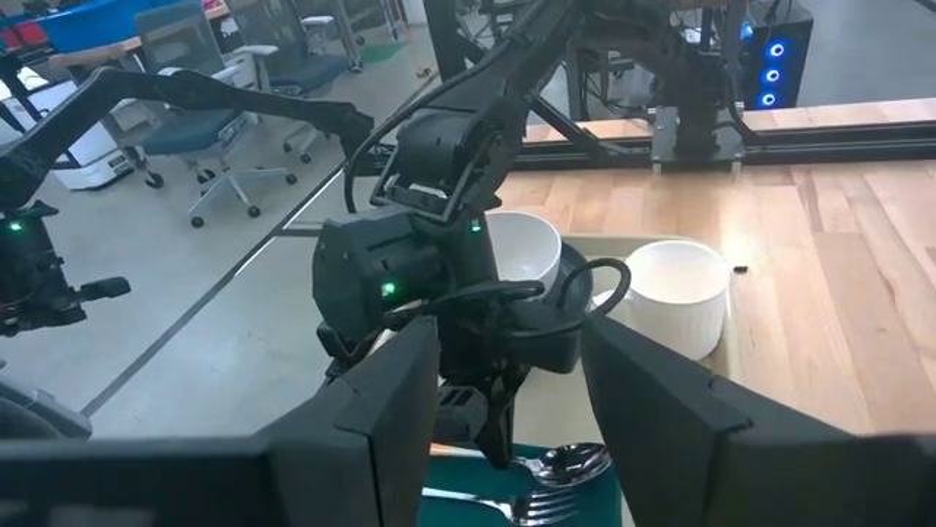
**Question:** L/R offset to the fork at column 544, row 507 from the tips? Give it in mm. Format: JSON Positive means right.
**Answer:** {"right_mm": 48}

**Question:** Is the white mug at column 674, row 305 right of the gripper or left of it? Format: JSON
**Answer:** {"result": "right"}

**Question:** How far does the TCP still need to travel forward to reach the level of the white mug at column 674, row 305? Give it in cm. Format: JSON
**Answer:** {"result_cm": 25.5}

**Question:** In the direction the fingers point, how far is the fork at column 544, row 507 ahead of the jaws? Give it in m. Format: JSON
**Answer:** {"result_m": 0.170}

